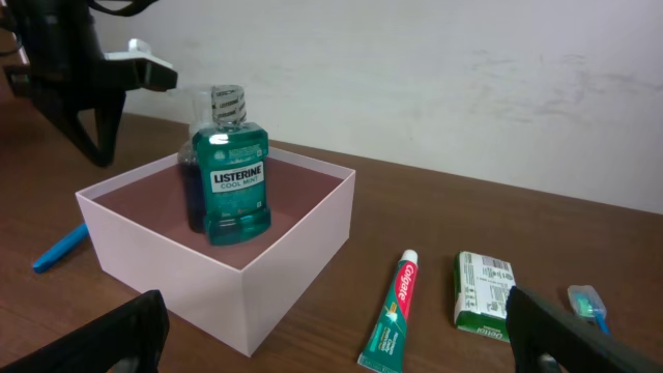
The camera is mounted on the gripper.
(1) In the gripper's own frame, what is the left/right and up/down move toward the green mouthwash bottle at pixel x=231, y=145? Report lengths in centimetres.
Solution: Left by 9.8 cm / down by 3.1 cm.
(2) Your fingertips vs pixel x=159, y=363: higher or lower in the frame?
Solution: Higher.
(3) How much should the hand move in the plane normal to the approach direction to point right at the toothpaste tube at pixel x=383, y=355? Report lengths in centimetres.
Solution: Right by 4.3 cm / down by 16.1 cm.
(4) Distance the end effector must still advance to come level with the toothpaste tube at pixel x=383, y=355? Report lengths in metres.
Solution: About 0.113 m.
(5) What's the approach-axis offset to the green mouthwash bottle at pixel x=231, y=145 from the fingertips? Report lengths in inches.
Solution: About 9.8 in.
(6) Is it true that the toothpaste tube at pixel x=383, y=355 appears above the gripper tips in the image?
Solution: No.
